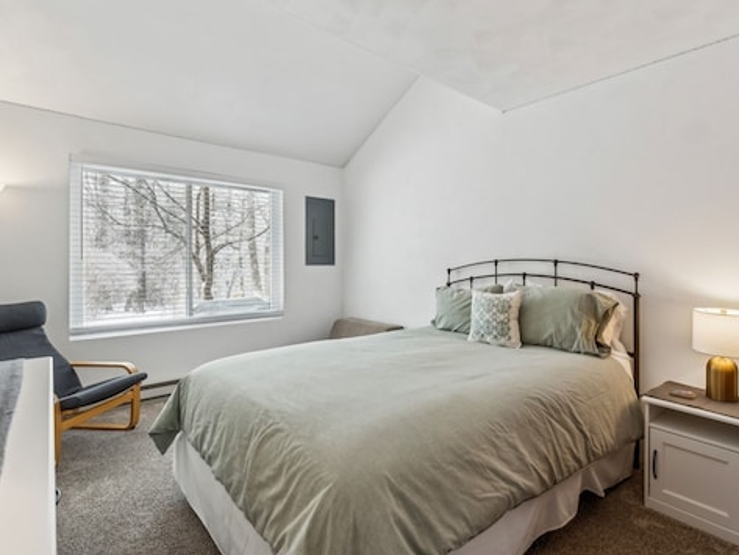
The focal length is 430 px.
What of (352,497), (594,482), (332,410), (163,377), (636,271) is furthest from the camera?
(163,377)

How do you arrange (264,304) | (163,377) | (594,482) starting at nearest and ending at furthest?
(594,482) → (163,377) → (264,304)

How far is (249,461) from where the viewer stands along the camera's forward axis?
1617 millimetres

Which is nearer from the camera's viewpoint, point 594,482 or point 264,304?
point 594,482

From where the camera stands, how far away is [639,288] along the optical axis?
8.40ft

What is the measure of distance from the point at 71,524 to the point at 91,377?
5.61ft

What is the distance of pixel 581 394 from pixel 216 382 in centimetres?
171

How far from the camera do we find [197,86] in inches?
139

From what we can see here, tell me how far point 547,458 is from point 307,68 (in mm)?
3400

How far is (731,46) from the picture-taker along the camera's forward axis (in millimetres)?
2134

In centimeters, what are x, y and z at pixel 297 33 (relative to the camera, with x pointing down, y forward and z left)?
(-190, 329, 55)

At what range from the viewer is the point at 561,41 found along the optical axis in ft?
7.38

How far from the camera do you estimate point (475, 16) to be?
6.72ft

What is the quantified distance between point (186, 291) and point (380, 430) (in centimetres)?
329

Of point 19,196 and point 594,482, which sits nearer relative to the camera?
point 594,482

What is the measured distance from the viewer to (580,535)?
1941mm

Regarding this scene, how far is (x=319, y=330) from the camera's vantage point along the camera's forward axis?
4.98 metres

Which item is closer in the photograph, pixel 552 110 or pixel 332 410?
pixel 332 410

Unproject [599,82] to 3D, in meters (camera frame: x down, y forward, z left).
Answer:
(-1.31, 2.70, -1.54)

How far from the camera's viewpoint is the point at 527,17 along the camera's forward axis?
2.04 m

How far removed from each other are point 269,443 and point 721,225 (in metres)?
2.52

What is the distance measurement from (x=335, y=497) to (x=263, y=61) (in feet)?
10.9

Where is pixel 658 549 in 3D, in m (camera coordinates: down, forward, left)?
(1.18, 1.83, -1.26)
